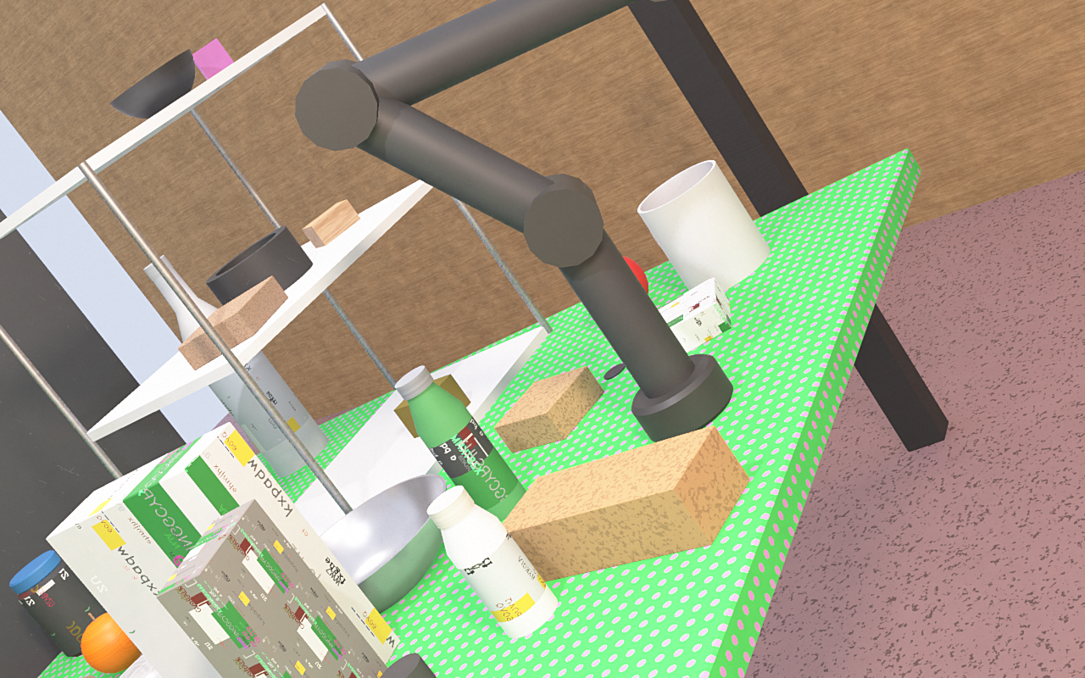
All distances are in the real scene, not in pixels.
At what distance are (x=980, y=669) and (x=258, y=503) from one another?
4.717 feet

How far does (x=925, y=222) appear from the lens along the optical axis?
12.584ft

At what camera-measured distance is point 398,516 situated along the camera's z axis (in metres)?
1.27

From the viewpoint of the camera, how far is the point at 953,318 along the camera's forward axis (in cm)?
322.0

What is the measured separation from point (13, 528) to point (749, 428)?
42.34 inches

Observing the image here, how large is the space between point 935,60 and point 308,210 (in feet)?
8.41

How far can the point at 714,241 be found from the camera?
134.0 centimetres

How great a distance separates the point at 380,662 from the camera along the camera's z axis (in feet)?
3.35

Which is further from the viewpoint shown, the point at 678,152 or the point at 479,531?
the point at 678,152

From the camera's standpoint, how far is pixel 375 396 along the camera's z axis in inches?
227.84

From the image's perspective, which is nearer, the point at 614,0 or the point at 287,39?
the point at 614,0

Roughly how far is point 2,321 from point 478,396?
718 millimetres

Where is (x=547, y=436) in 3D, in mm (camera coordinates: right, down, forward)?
(4, 87, 1276)

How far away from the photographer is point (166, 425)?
198.7 centimetres

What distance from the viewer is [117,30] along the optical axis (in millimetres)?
5301

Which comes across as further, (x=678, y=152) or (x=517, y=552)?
(x=678, y=152)

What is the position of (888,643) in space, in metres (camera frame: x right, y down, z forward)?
(0.562, 0.495, 2.315)

